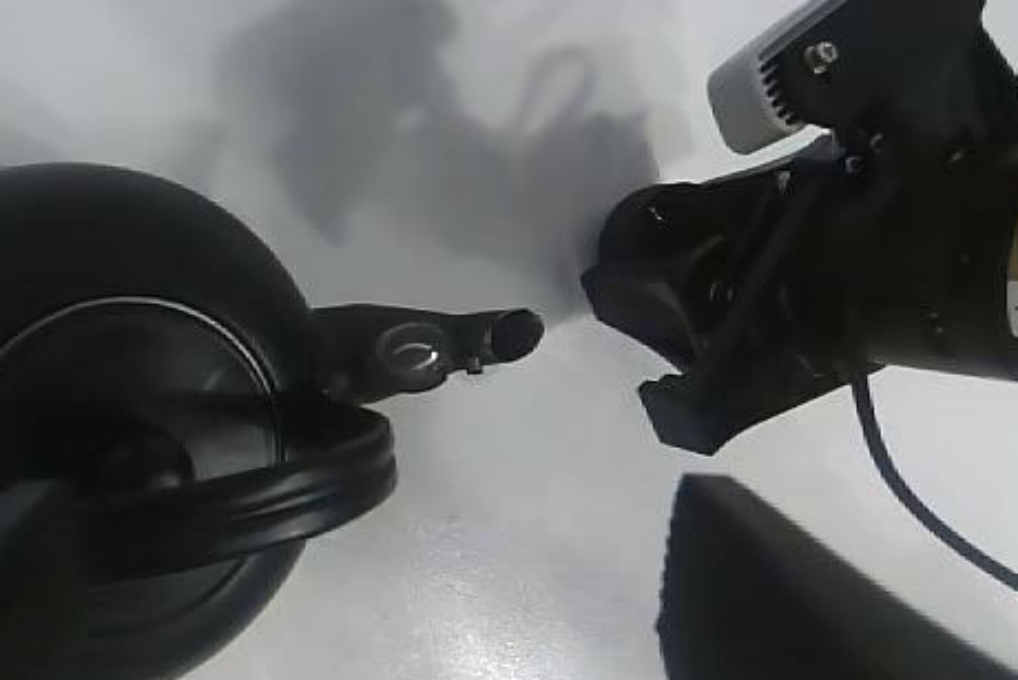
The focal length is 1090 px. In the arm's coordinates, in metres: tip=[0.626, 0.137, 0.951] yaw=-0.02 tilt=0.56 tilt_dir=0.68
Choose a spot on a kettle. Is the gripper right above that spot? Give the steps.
Kettle: at (29, 406)
Spot straight below the gripper: (99, 408)
Offset right in the image ~ -0.014 m
Offset up in the image ~ 0.001 m
Image right, in the arm's axes = (cos(yaw), sin(yaw)) = (cos(-0.02), sin(-0.02)) = (1.000, -0.020)
Image up, in the arm's axes = (-sin(yaw), cos(yaw)) = (0.020, 1.000)
Move = offset right * image right + offset up * image up = -0.014 * (1.000, -0.020) + 0.001 * (0.020, 1.000) = (-0.014, 0.001) m
Target = tip + move = (0.626, 0.137) + (-0.014, 0.001) = (0.612, 0.138) m
Length of the move = sqrt((-0.014)**2 + 0.001**2) = 0.014 m
Lined up (within 0.02 m)? 0.014 < 0.02, so yes
